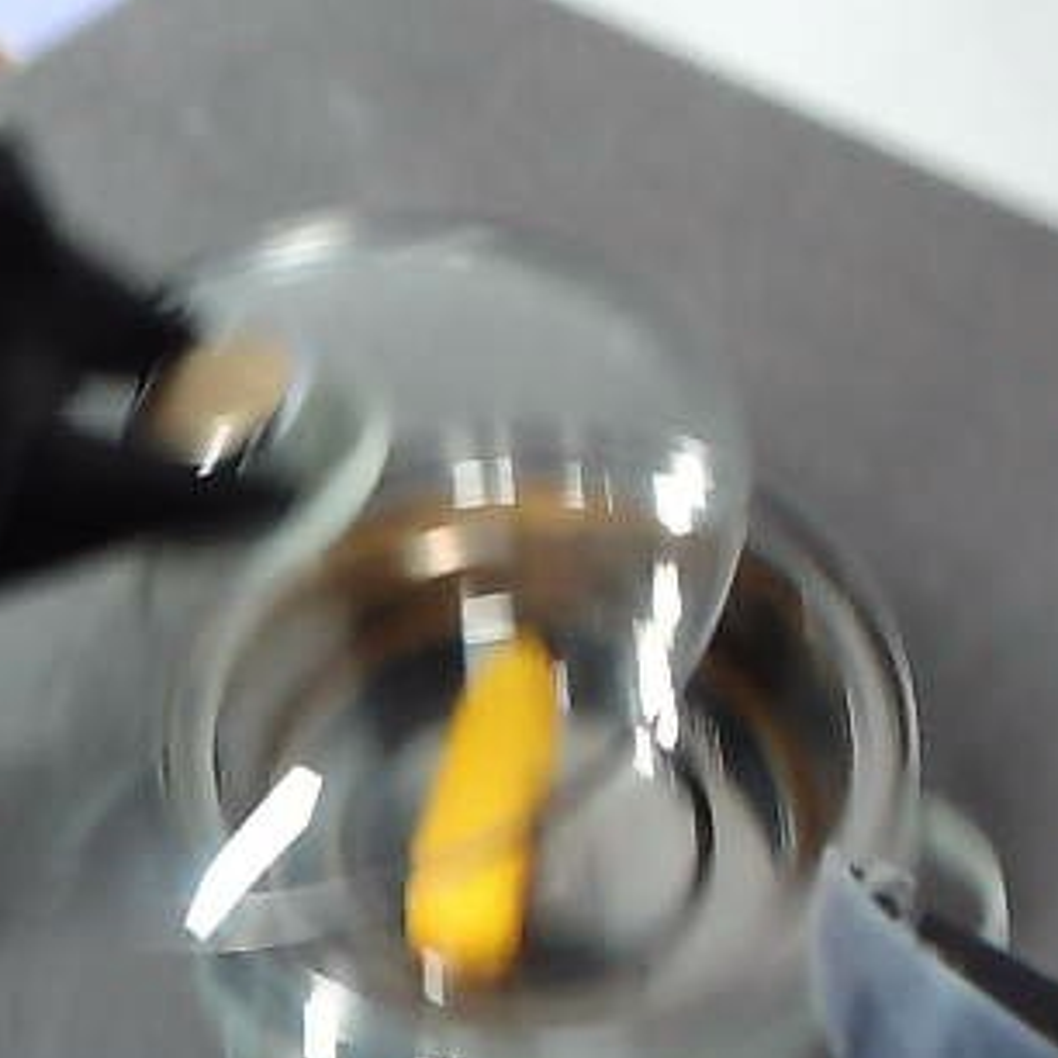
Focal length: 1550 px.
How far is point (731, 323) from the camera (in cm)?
76.2
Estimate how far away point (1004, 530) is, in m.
0.676
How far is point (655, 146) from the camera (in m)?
0.844
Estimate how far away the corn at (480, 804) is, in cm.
53.0
